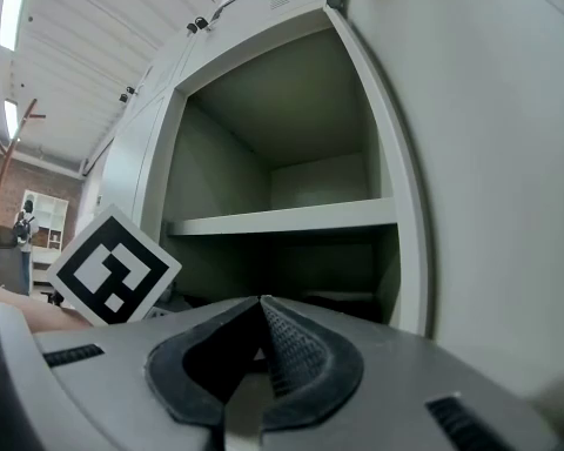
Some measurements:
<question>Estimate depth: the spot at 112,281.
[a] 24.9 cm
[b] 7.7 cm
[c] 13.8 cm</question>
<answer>[b] 7.7 cm</answer>
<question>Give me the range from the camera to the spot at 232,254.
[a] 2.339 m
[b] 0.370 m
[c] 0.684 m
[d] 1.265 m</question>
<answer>[b] 0.370 m</answer>
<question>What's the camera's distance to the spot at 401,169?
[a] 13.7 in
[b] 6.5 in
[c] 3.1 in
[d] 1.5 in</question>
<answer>[c] 3.1 in</answer>
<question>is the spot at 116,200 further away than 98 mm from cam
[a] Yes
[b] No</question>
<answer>[a] Yes</answer>
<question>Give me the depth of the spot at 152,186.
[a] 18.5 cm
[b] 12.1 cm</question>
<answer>[a] 18.5 cm</answer>
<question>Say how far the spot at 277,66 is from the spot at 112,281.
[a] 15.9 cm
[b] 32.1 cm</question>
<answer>[b] 32.1 cm</answer>
